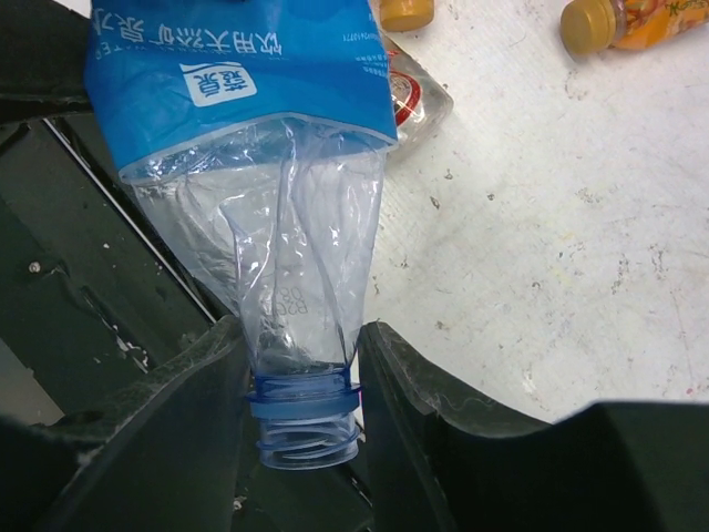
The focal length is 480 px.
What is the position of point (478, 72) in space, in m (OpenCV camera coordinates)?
(0.096, -0.152, 0.387)

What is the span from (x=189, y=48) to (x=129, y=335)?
30.1 centimetres

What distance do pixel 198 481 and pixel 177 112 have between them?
7.7 cm

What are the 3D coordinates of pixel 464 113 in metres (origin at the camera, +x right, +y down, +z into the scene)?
(0.085, -0.119, 0.385)

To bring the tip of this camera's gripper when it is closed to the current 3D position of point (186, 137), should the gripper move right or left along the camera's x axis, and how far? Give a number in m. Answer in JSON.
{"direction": "left", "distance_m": 0.021}

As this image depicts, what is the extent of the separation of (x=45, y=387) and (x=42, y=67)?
0.33m

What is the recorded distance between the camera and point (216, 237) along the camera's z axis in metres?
0.12

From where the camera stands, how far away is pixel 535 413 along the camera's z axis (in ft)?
1.28

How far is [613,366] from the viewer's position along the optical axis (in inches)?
15.57

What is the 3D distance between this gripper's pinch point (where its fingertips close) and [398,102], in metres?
0.21

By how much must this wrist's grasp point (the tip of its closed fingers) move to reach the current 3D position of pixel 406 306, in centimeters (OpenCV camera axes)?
(5.5, 1.4, 23.2)

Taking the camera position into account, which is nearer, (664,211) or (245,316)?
(245,316)

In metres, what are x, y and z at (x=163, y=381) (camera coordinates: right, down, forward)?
(-0.036, 0.022, 0.087)

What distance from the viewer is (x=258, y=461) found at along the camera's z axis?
1.203 feet

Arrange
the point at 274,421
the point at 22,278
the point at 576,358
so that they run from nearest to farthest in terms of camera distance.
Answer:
the point at 274,421
the point at 22,278
the point at 576,358

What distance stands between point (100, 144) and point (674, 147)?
1.493ft

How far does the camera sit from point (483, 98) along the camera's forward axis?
387 mm

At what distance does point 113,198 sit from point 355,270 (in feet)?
0.99

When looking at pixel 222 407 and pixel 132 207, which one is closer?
pixel 222 407

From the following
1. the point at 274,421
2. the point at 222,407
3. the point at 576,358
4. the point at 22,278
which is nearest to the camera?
the point at 222,407

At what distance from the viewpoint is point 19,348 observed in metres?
0.35

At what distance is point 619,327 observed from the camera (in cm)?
39.6

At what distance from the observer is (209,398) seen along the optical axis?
9.0 centimetres

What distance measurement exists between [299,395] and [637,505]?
0.327 ft

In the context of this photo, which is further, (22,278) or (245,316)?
(22,278)

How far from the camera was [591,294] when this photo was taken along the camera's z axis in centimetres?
39.4

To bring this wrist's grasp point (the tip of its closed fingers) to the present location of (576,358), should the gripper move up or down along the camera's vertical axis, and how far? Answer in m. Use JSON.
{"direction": "down", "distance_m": 0.055}
